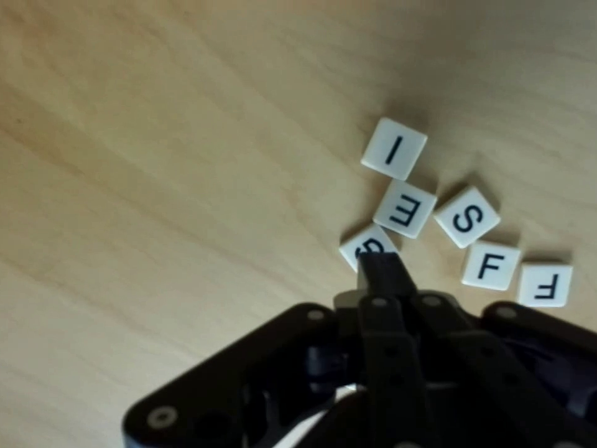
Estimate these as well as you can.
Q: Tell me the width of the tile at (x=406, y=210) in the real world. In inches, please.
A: 0.7 in
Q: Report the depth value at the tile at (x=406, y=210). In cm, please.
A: 17.3 cm
